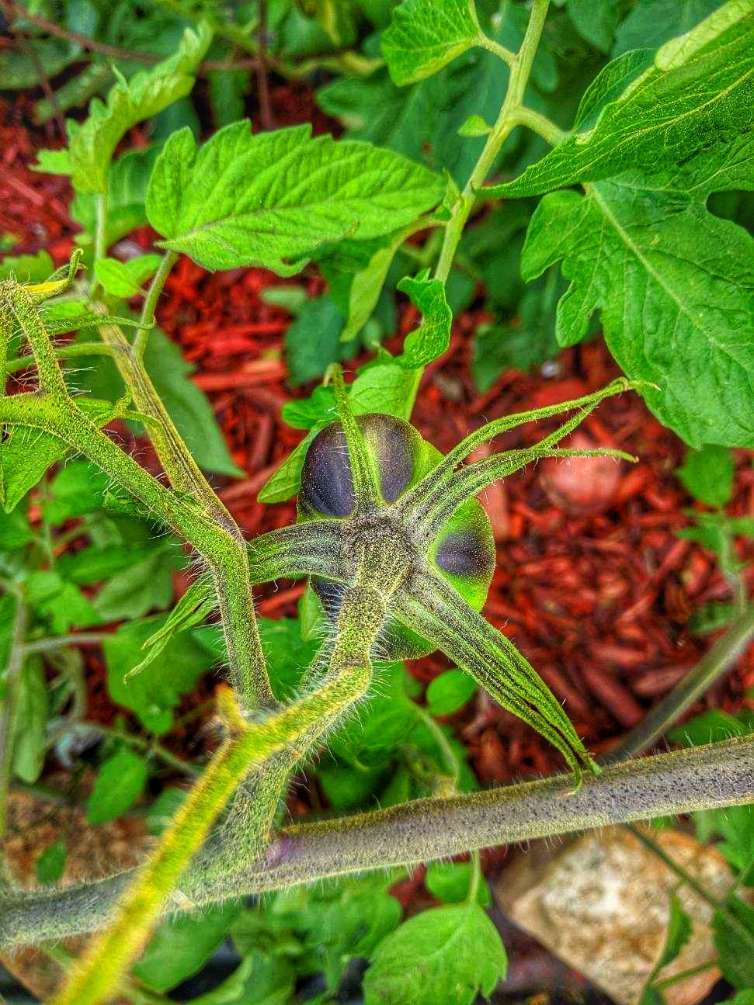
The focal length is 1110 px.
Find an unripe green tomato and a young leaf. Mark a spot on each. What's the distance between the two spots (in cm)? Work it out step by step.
Unripe green tomato: at (394, 479), depth ≈ 19.8 cm
Young leaf: at (279, 196), depth ≈ 24.1 cm
Difference across the image ≈ 6.7 cm
Depth difference = 24.1 - 19.8 = 4.3 cm
Total distance = sqrt(difference across the image^2 + depth difference^2) = sqrt(6.7^2 + 4.3^2) = 8.0 cm
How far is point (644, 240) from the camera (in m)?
0.247
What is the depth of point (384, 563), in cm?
18.0
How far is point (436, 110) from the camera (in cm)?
31.4
